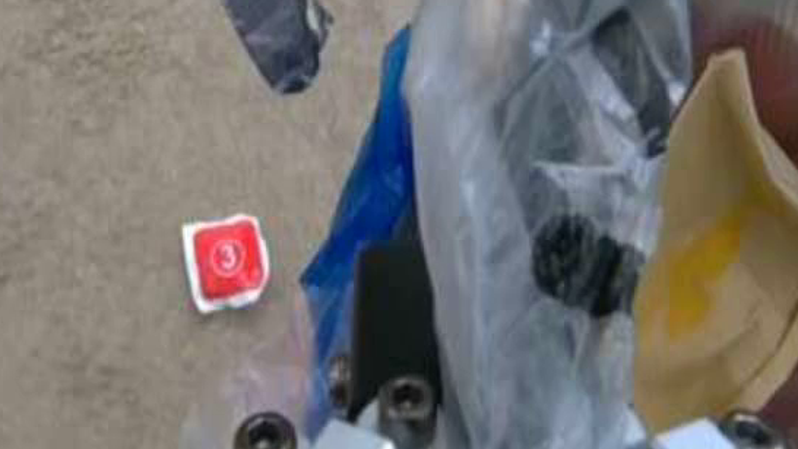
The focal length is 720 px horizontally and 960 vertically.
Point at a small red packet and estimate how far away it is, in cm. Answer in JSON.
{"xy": [225, 252], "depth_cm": 43.7}
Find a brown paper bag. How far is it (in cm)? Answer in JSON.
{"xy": [766, 266], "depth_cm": 18.2}
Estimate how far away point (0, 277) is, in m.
0.41
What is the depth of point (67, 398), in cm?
39.4
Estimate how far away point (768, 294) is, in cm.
18.3
